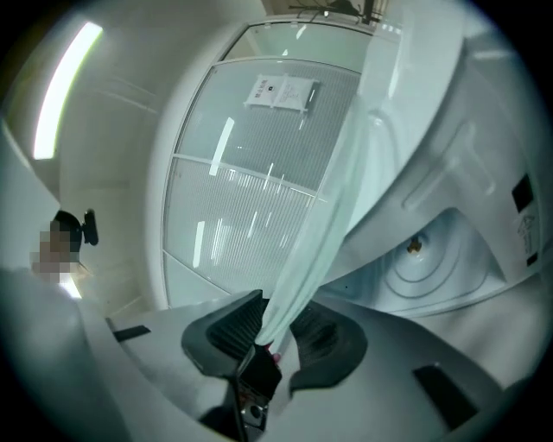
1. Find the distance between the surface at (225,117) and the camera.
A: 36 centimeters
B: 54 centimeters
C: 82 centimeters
C
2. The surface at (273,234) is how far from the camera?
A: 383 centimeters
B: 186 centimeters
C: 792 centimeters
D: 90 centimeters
D
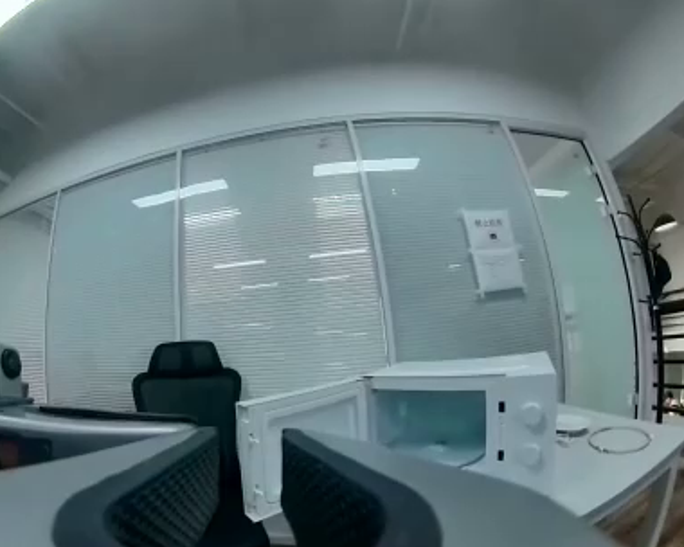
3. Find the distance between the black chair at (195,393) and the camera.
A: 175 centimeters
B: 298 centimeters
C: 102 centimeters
C
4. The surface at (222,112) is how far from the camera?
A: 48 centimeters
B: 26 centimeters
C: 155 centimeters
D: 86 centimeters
C
